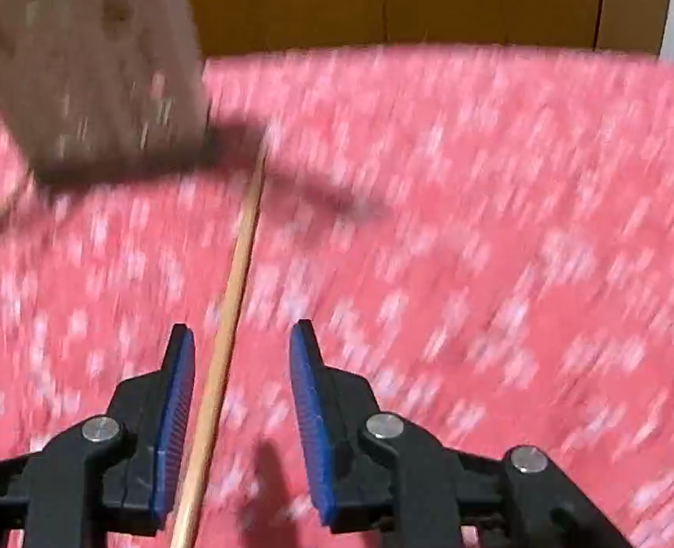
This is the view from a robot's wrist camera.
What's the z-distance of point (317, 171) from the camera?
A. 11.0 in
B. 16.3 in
A

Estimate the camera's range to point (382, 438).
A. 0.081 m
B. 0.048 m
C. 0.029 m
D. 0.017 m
A

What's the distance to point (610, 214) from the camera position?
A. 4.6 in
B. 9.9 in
B

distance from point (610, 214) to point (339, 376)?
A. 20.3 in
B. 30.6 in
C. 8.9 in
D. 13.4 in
C

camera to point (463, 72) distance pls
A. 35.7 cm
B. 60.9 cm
A

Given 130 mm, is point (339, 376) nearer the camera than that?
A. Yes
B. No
A

